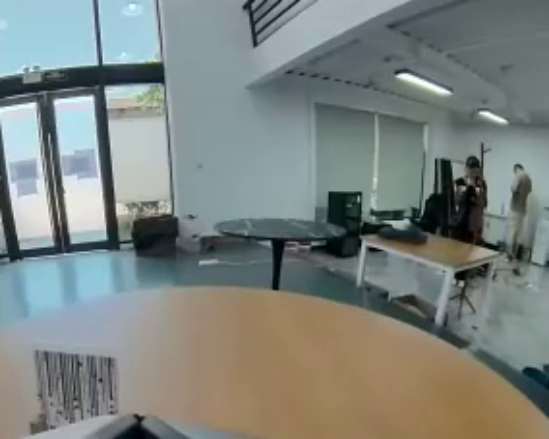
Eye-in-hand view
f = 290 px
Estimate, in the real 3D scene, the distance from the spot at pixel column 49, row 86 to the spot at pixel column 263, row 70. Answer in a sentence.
The spot at pixel column 263, row 70 lies at a distance from the spot at pixel column 49, row 86 of about 2.79 meters.
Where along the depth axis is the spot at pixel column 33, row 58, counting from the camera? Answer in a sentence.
The distance from the camera to the spot at pixel column 33, row 58 is 2.87 meters.
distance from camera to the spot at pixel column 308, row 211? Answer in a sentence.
From the lens, the spot at pixel column 308, row 211 is about 5.06 meters away.
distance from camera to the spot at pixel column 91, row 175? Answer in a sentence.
From the lens, the spot at pixel column 91, row 175 is about 3.47 meters away.
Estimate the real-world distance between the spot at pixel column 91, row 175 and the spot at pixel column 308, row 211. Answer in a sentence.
The distance from the spot at pixel column 91, row 175 to the spot at pixel column 308, row 211 is 3.38 meters.
